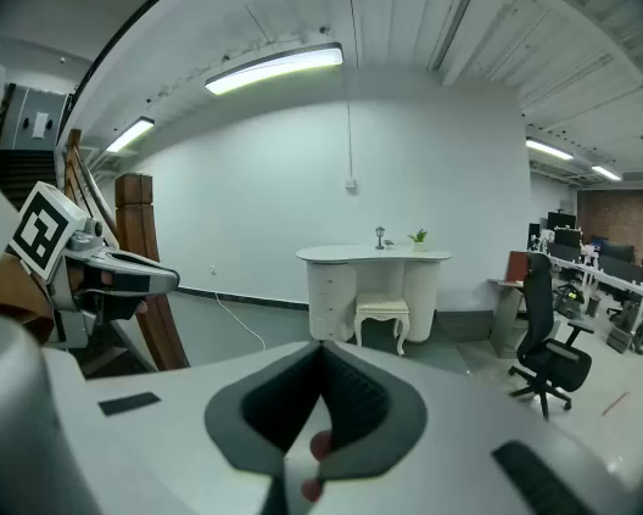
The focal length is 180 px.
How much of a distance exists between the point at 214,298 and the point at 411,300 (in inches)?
94.52

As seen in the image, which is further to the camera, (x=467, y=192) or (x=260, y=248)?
(x=260, y=248)

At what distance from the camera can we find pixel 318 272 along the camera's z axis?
1.340m

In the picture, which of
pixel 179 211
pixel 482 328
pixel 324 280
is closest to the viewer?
pixel 324 280

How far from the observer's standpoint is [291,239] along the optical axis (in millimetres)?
1926

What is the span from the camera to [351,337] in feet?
5.154

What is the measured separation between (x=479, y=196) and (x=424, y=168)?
2.091 ft

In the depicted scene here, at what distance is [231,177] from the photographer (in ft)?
6.290

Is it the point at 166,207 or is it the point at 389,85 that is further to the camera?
the point at 166,207

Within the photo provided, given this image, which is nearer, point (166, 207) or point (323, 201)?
point (323, 201)

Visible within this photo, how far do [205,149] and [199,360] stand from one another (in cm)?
237.8

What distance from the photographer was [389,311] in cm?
122.4

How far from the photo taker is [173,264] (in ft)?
7.893

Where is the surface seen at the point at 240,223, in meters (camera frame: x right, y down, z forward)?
(-0.939, -0.392, 2.012)

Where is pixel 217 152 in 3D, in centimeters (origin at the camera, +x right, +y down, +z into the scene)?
(-127.6, -127.5, 188.8)

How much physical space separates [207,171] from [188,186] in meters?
0.410

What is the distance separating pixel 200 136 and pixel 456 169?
9.925ft

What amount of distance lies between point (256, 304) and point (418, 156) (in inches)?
95.81

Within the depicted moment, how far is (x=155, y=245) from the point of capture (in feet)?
2.531

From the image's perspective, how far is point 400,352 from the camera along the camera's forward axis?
1301 millimetres

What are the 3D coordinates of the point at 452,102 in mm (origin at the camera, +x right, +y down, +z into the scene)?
(1332, -1555, 1281)

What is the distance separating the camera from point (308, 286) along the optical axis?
58.14 inches

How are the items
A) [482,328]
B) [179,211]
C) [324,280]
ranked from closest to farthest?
[324,280]
[482,328]
[179,211]
